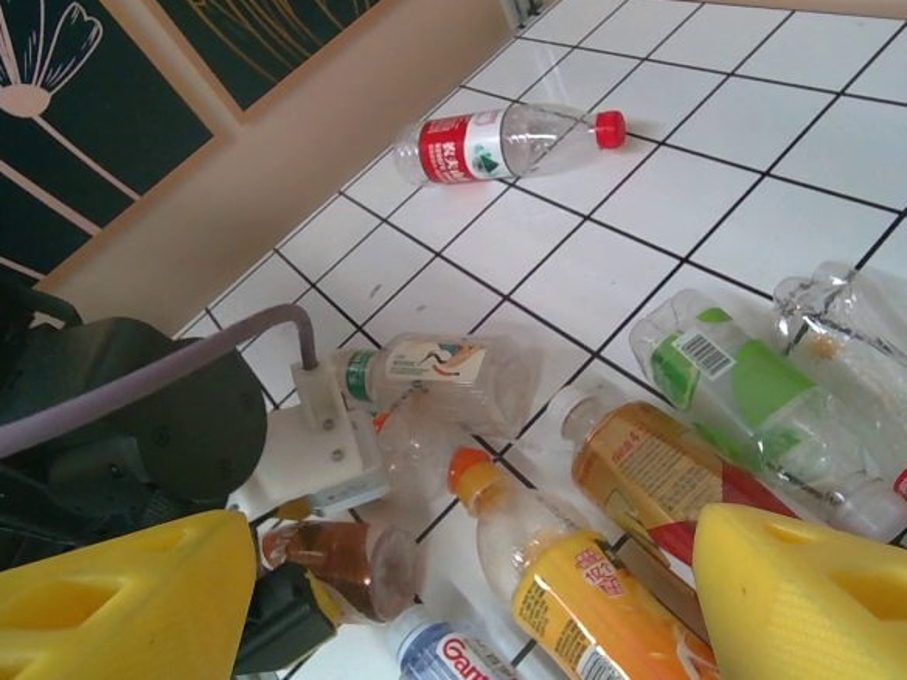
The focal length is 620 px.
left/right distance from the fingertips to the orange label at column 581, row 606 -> right: 5.4 centimetres
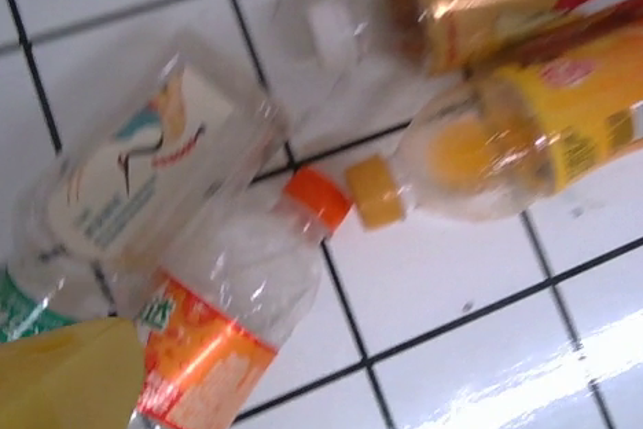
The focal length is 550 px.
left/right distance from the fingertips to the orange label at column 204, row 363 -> left: 7.3 centimetres
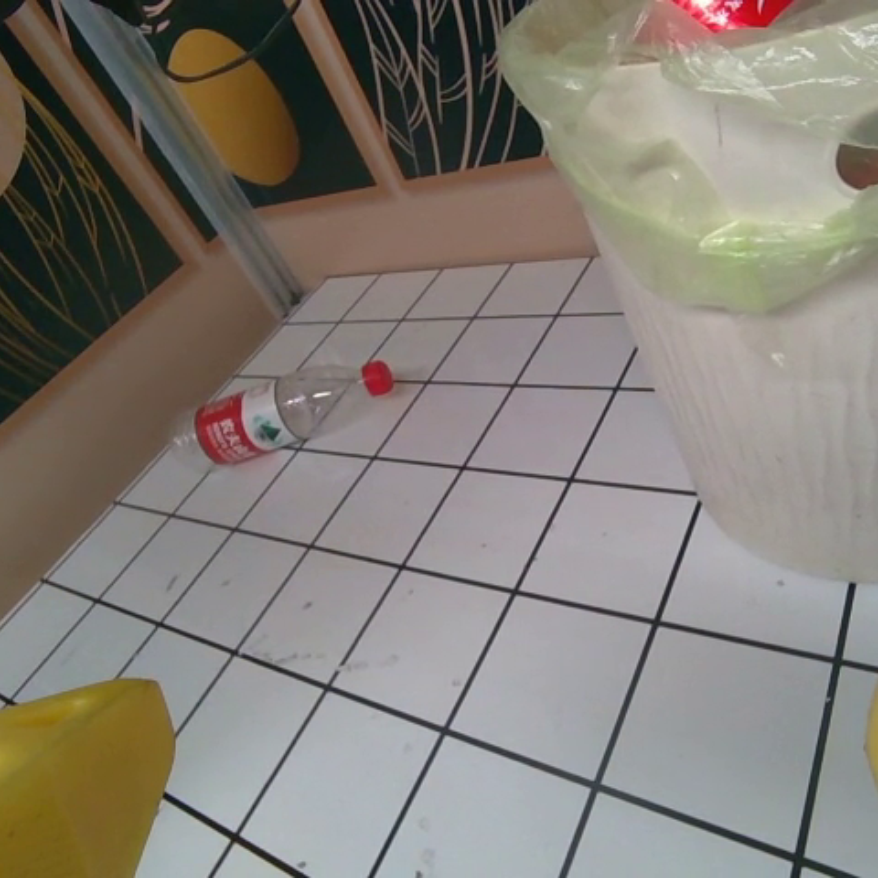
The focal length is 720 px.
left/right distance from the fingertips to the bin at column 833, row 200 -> right: 10.4 centimetres
